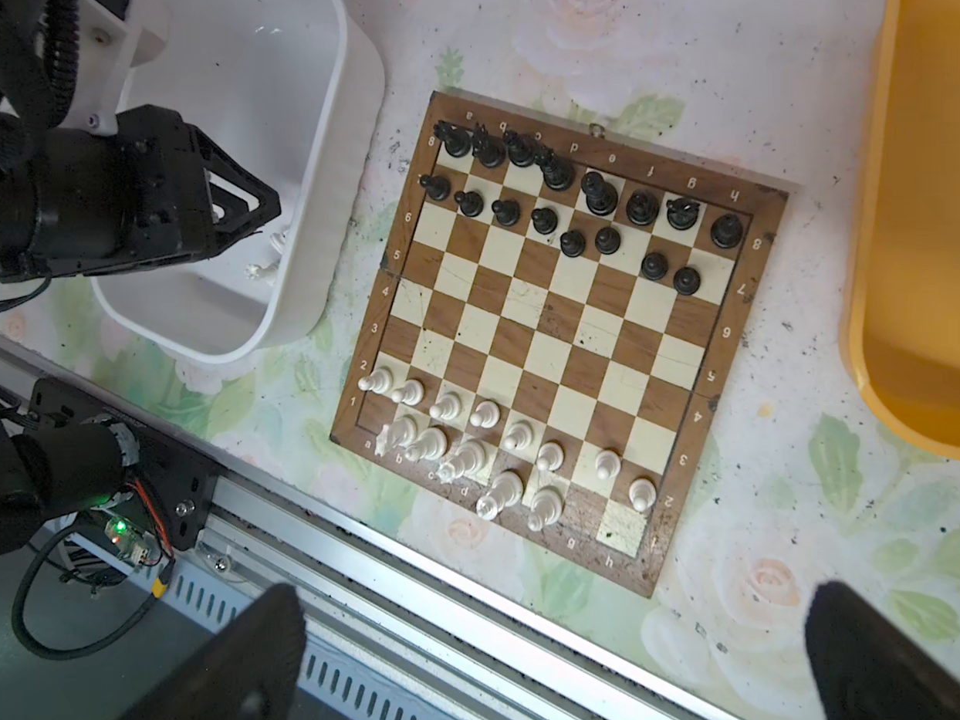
**From this view, does the wooden board near column 516, row 325 appear narrower than 40cm?**
yes

**vertically in the picture, does the black chessmen near column 439, row 187 go down or up to reach the wooden board near column 516, row 325?**
down

**Which 3D move takes the white chessmen near column 501, row 495 to the black chessmen near column 439, row 187, stated as camera left/right, up/down and forward/back distances?**
4.4cm left; 18.0cm up; 2.9cm forward

